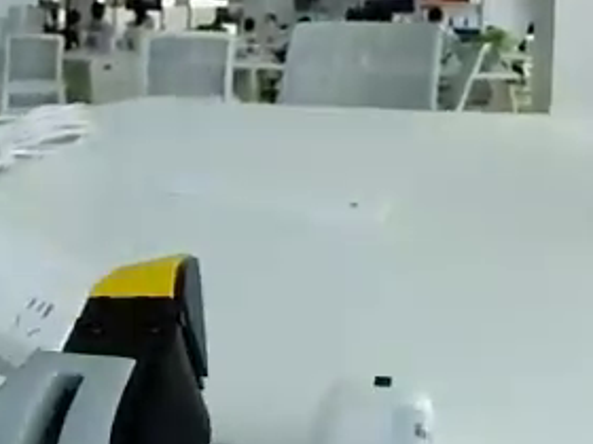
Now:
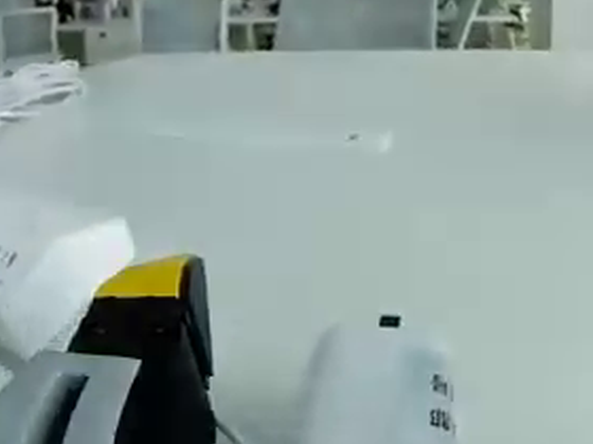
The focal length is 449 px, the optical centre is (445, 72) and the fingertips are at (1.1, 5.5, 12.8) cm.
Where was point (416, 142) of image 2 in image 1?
[415, 211]
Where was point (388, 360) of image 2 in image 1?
[380, 414]
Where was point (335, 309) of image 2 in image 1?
[334, 366]
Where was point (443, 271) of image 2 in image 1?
[433, 337]
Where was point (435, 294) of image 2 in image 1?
[427, 358]
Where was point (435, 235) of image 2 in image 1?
[427, 304]
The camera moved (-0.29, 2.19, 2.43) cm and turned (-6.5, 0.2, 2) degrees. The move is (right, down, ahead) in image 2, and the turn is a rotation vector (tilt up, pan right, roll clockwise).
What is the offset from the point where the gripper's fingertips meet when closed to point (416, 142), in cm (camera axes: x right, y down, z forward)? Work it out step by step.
In image 1: (415, 211)
Lens distortion: too large to triangulate
Estimated depth ≈ 37.5 cm
Right of the camera ≈ -2.4 cm
Down from the camera ≈ 6.0 cm
Offset = (right, down, depth) - fingertips = (-2.4, 6.0, 37.5) - (1.1, 5.5, 12.8) = (-3.5, 0.5, 24.7) cm
Between the fingers? no
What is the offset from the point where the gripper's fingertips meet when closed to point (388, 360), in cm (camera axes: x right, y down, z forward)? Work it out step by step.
In image 1: (380, 414)
Lens distortion: too large to triangulate
Estimated depth ≈ 9.4 cm
Right of the camera ≈ -1.4 cm
Down from the camera ≈ 7.2 cm
Offset = (right, down, depth) - fingertips = (-1.4, 7.2, 9.4) - (1.1, 5.5, 12.8) = (-2.5, 1.7, -3.4) cm
Between the fingers? maybe
